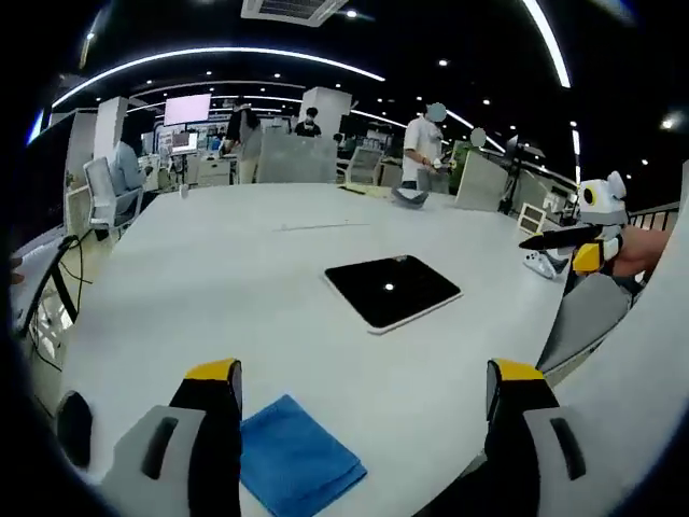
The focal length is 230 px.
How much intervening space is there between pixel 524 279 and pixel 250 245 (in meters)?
0.744

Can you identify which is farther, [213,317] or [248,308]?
[248,308]

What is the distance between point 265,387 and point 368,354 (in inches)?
5.13

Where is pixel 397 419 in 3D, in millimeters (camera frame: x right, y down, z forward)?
(41, 161, 191)

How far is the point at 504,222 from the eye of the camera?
1.296 m

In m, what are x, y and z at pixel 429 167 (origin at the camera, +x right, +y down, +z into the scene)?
(0.596, -0.795, 1.715)

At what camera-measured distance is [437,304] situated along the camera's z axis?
37.5cm

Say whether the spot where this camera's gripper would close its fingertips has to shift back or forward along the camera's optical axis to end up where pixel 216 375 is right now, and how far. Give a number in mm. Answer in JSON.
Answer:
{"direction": "back", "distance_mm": 46}

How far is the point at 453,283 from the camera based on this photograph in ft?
1.499

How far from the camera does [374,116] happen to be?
226.28 inches

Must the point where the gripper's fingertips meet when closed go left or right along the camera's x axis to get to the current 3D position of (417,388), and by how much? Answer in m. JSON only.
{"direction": "right", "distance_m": 0.072}

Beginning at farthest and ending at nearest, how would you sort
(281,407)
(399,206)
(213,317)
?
(399,206), (213,317), (281,407)

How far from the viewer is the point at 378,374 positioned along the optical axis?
0.242 m

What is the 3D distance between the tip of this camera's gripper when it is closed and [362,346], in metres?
0.164

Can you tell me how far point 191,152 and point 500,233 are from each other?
10.869ft

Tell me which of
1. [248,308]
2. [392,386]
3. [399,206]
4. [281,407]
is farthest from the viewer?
[399,206]

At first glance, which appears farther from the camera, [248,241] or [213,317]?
[248,241]

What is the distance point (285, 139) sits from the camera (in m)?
1.091

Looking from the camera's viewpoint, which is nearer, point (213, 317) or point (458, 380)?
point (458, 380)

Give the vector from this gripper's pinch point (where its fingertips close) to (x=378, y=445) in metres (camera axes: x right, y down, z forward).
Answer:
(0.022, 0.122, 0.040)

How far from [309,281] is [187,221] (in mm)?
455

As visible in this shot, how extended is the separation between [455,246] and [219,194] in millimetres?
912

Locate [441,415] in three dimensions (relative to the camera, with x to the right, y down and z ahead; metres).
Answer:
(0.093, 0.167, 0.197)

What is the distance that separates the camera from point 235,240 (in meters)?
0.462

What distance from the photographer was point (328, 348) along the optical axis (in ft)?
0.873

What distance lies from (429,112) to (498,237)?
144.8 cm

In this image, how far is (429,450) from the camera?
0.159 meters
